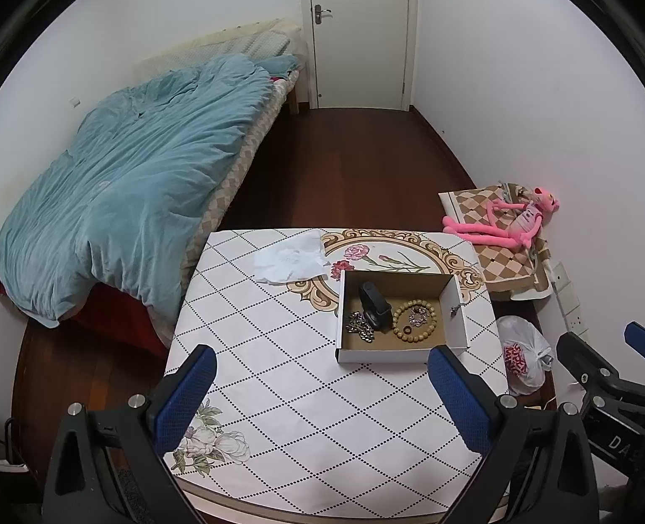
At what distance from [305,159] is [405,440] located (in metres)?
1.515

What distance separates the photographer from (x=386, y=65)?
168.9 cm

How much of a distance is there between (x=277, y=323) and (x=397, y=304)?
0.645ft

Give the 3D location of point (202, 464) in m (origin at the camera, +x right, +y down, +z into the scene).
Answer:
(-0.172, 0.289, 0.253)

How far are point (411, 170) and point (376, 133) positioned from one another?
534 millimetres

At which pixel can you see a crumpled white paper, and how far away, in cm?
(291,259), 45.9 cm

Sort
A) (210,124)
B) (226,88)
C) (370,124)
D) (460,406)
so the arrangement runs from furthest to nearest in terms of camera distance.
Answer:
(370,124), (226,88), (210,124), (460,406)

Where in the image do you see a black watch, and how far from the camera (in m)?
[375,307], 0.354 m

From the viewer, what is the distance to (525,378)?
0.541m

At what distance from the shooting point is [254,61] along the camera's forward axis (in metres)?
1.466

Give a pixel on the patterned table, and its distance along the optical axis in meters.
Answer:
(276, 384), 0.335 meters

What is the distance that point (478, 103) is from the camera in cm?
98.7

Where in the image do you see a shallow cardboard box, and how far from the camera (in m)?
[454,317], 0.339 m

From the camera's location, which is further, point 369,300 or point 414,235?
point 414,235

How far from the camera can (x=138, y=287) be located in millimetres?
359

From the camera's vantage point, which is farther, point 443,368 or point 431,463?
point 431,463

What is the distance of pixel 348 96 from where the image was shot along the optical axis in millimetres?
1970

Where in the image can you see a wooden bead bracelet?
(415, 317)

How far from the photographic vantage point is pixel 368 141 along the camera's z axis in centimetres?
163.0

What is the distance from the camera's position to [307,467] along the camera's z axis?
0.260m

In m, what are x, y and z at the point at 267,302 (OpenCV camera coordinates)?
(-0.092, 0.067, 0.418)

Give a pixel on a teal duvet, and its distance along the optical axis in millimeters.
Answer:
(130, 183), 396 millimeters

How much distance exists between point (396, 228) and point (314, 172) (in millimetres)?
587
